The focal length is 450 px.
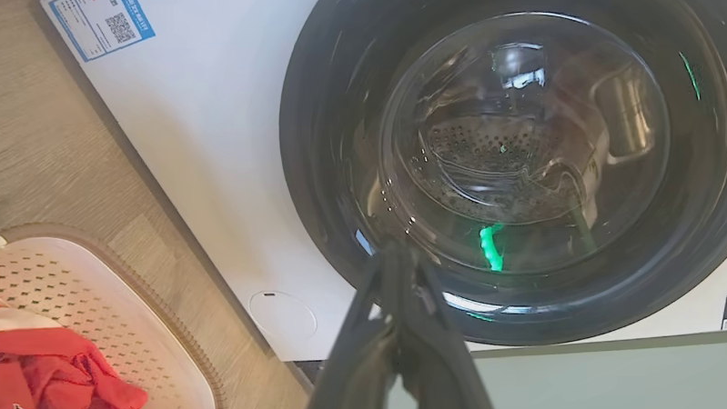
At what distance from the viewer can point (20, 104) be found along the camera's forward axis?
497 mm

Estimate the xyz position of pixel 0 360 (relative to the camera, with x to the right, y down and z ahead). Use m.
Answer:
(-0.303, 0.131, 0.393)

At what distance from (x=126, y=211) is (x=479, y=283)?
45.0cm

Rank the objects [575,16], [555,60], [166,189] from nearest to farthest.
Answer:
[575,16] → [555,60] → [166,189]

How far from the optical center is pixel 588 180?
465mm

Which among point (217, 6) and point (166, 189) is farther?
point (166, 189)

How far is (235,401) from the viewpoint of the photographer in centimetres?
70.9

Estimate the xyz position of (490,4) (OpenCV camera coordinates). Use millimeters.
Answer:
(108, -172, 371)

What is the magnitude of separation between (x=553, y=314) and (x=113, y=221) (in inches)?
21.47

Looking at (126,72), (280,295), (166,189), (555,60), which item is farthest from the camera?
(280,295)

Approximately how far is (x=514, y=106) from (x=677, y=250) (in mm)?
228

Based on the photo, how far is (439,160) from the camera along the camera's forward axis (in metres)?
0.499

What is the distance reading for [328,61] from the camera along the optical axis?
1.354ft

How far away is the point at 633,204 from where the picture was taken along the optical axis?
0.453 meters

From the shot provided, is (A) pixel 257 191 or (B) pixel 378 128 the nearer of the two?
(B) pixel 378 128

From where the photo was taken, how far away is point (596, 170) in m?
0.455

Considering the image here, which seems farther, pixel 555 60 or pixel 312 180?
pixel 312 180

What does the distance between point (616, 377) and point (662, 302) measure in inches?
9.18

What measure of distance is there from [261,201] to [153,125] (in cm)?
15.2

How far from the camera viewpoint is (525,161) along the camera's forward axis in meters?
0.478

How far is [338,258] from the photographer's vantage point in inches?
21.04

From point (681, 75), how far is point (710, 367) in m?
0.463

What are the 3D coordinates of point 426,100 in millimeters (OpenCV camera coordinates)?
(65, -108, 459)
